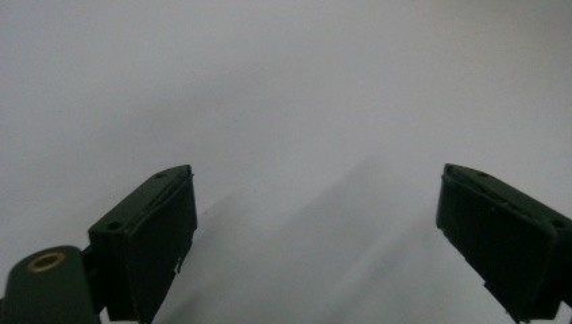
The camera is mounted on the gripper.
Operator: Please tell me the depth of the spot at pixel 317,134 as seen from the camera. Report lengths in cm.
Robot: 14.3
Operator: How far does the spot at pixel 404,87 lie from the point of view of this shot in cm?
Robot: 16.3
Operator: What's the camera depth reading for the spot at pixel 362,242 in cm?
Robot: 12.0
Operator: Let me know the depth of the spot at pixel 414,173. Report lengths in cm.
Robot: 13.7
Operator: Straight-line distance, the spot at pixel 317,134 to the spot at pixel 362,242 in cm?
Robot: 5.4
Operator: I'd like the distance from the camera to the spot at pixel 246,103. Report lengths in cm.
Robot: 14.7
